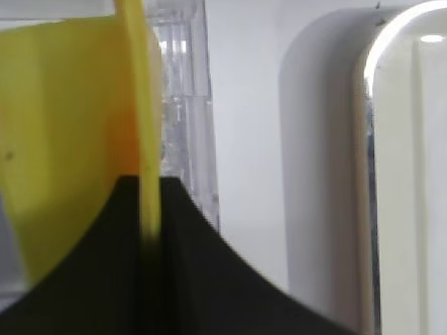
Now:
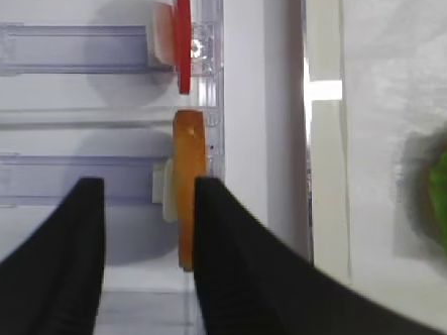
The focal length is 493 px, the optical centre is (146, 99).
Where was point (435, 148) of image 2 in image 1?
out of view
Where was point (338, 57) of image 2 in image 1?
out of view
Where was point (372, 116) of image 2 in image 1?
out of view
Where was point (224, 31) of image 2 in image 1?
out of view
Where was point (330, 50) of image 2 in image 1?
out of view
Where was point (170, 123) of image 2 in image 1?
out of view
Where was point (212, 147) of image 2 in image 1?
out of view
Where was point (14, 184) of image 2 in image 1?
out of view
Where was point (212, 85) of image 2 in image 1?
out of view
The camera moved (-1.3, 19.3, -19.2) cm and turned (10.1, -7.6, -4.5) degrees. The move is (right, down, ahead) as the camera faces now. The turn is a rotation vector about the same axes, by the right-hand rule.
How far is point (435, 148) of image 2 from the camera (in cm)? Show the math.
Same point in image 1: out of view, so can't triangulate
Depth by eye ≈ 34.2 cm
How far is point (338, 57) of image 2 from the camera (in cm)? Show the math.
Same point in image 1: out of view, so can't triangulate
Depth by eye ≈ 35.2 cm
